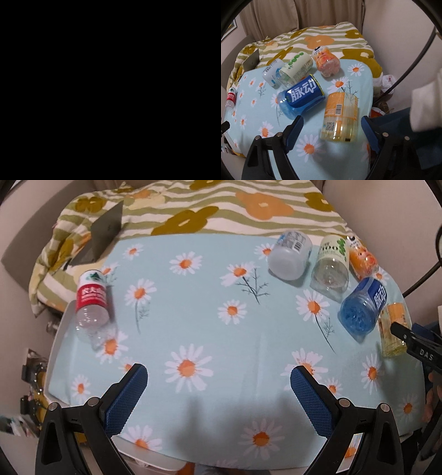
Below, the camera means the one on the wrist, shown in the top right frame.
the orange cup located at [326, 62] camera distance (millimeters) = 187
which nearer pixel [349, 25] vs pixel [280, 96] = pixel [280, 96]
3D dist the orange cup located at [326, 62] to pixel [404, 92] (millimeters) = 535
